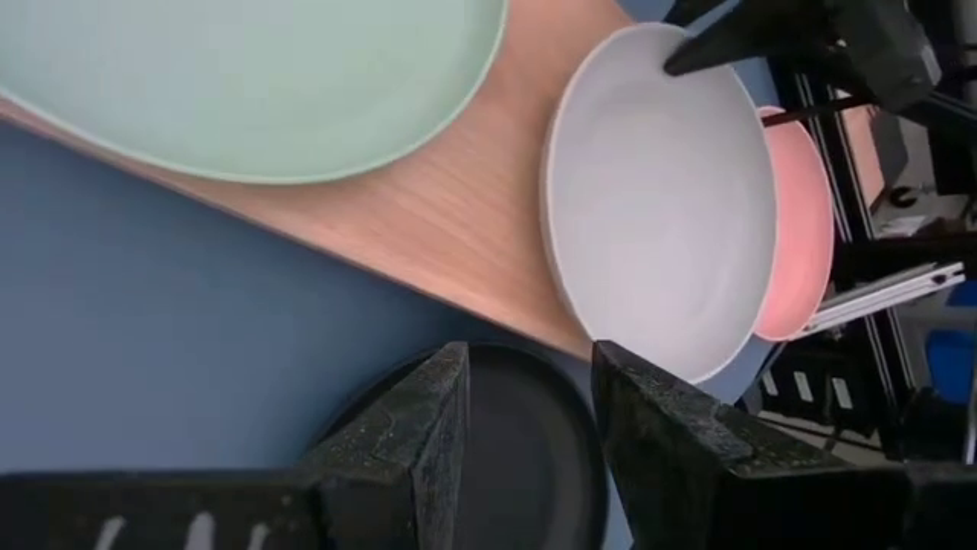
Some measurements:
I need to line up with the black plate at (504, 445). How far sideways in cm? left by 0.4 cm
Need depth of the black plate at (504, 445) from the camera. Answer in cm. around 29.3 cm
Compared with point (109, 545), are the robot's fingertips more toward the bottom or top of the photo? top
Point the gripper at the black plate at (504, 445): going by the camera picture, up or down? down
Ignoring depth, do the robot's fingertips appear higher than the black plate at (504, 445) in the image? yes
